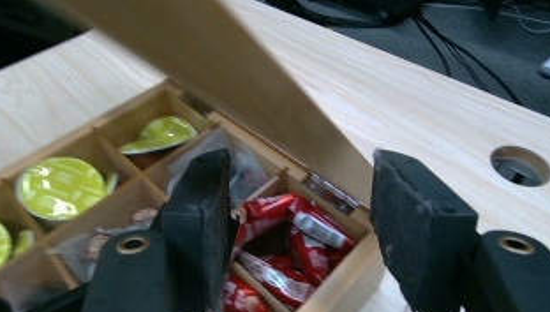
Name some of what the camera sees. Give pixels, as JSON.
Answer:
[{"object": "small hinge", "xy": [328, 189]}]

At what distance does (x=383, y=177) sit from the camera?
88mm

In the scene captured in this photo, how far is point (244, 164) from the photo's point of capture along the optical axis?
27.1 centimetres

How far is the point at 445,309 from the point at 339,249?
0.160 m

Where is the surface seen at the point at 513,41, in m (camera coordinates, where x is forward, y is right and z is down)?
(1.621, 1.009, -0.485)

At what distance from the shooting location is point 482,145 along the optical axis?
0.366 meters

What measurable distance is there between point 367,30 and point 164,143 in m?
1.629

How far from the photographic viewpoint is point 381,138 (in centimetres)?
37.7

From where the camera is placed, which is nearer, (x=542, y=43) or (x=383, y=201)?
(x=383, y=201)

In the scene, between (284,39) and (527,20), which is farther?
(527,20)

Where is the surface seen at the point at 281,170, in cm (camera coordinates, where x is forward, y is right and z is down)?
(25.6, 0.4, 0.9)

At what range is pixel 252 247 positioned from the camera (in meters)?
0.239

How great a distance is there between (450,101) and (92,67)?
1.414ft

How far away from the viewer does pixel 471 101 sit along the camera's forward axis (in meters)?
0.412

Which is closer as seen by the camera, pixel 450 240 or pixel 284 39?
pixel 450 240

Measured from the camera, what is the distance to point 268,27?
0.536 m

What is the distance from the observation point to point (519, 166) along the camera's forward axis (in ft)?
1.173

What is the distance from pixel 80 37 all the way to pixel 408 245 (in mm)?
584
